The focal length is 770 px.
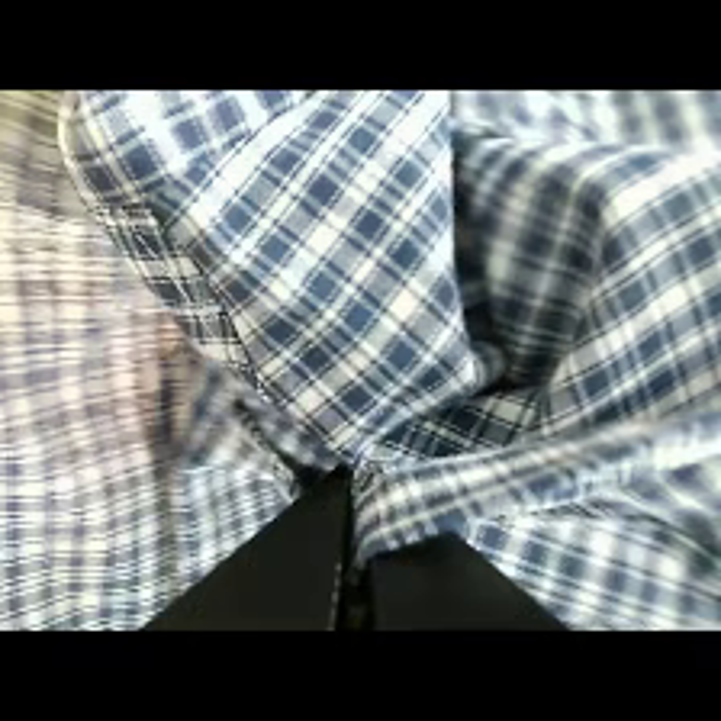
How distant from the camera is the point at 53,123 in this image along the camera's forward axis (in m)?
0.22

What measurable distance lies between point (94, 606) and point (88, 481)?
0.153 ft

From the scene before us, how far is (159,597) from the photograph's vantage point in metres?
0.29

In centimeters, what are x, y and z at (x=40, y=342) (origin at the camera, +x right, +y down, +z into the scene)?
(-9.0, -0.9, 23.5)

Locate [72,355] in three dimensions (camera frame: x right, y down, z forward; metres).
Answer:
(-0.083, -0.005, 0.244)

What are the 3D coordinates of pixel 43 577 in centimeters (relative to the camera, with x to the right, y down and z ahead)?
(-9.7, 6.8, 25.5)

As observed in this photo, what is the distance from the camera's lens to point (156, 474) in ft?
0.90

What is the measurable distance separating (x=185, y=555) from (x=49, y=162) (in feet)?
0.48

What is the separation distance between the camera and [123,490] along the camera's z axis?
0.876 feet

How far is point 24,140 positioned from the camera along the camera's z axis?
0.21m

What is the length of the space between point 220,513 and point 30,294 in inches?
4.15

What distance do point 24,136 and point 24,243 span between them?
30 mm

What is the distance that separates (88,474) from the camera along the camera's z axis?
0.845 ft

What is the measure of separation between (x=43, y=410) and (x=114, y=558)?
62 mm

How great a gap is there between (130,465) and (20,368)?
0.05m

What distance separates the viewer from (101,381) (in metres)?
0.25

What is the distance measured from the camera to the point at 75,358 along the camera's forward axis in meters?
0.24

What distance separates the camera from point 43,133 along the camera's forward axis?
0.22 metres
